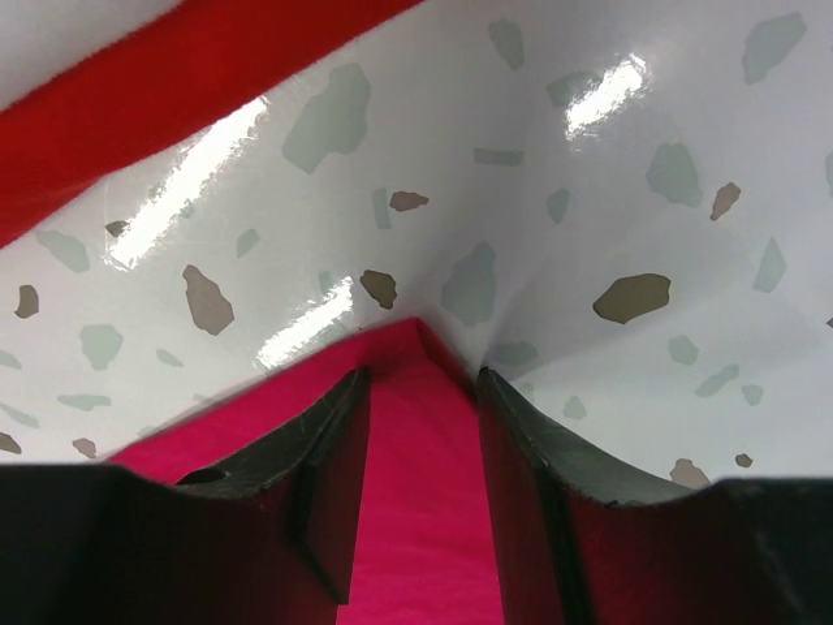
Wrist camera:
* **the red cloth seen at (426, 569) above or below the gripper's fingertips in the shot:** below
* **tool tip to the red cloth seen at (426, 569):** 11 cm
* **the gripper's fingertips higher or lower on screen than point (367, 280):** lower
